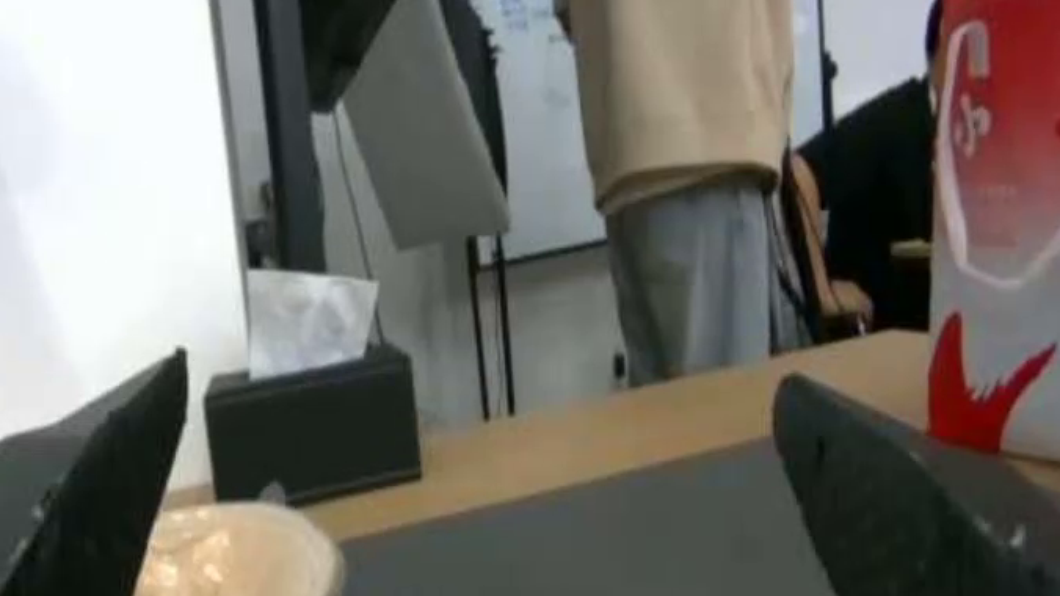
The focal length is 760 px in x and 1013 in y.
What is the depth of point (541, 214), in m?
2.974
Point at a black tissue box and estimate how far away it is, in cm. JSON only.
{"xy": [328, 432], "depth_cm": 72.8}
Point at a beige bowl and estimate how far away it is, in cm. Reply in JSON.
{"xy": [240, 584], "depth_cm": 45.5}
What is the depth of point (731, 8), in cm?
122.7
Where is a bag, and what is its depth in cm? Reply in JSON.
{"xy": [1056, 105], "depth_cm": 45.7}
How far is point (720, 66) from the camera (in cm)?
123.9
